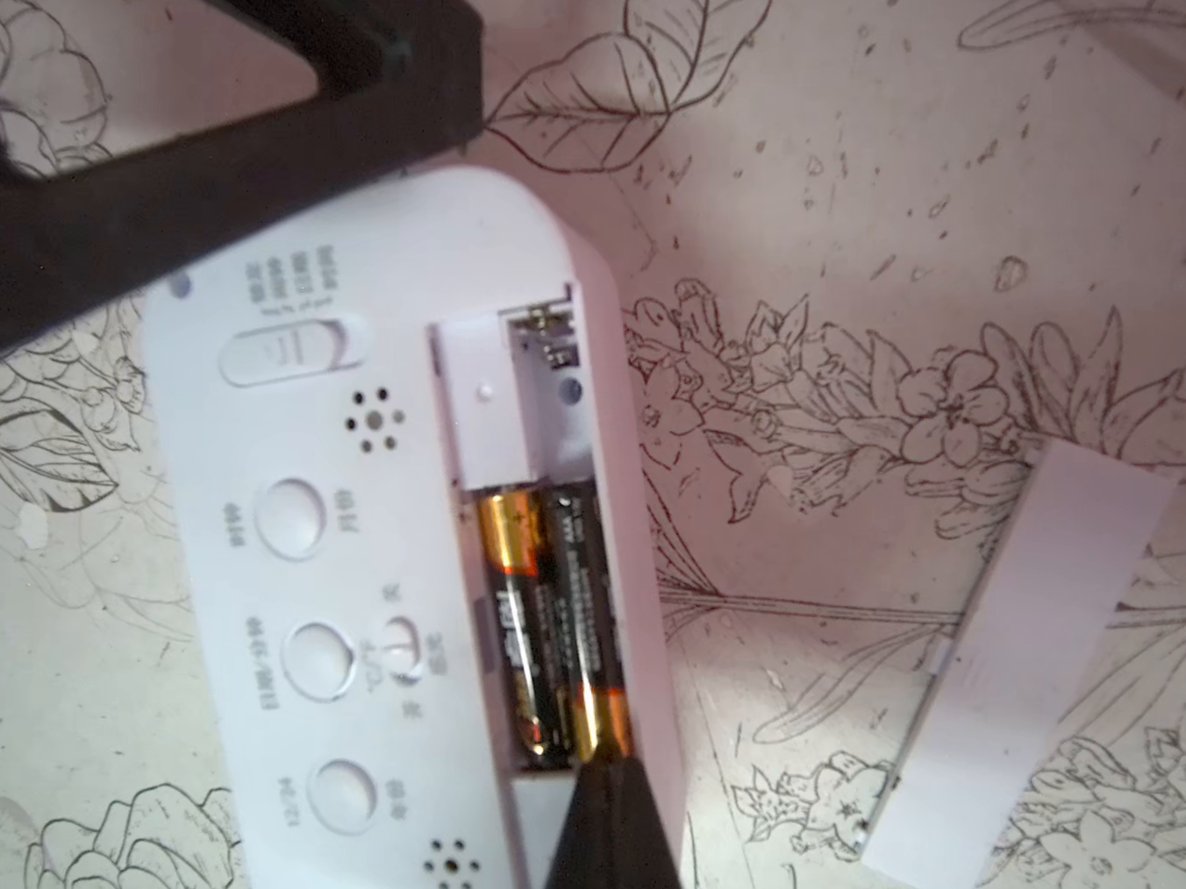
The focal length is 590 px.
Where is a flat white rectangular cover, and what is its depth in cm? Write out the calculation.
Pixel: (1020, 664)
Opposite edges: (914, 888), (1112, 459)
Apparent span = √((1112 - 914)² + (888 - 459)²) = 472 px
Real span ≈ 9.5 cm
Depth = focal length · real span / apparent span = 590 · 9.5 / 472 = 11.9 cm
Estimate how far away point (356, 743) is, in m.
0.099
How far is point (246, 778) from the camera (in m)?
0.103
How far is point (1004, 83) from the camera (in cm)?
11.4
